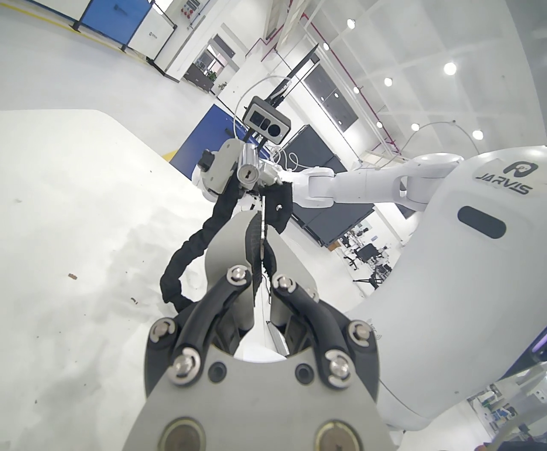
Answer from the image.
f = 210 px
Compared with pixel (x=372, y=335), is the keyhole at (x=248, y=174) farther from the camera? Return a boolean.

true

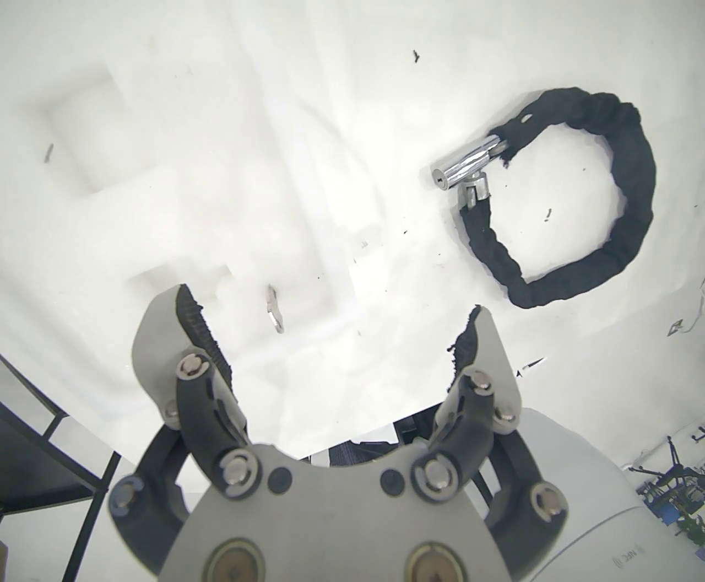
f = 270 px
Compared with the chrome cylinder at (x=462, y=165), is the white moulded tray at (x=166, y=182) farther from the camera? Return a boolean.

false

